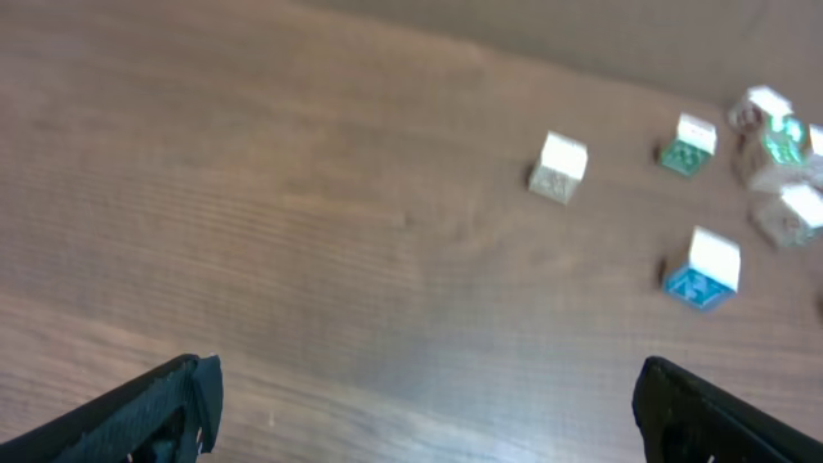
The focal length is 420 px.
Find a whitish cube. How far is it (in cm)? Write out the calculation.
Position in the image: (558, 171)
Edge pixels: (548, 197), (571, 139)
Size in the image = sqrt((571 - 548)**2 + (197 - 139)**2) = 62 px
True size ~ 4.6 cm
Depth = focal length * true size / size in the image = 420 * 4.6 / 62 = 31.2 cm
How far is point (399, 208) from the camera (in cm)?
29.0
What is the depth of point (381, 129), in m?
0.342
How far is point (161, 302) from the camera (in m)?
0.227
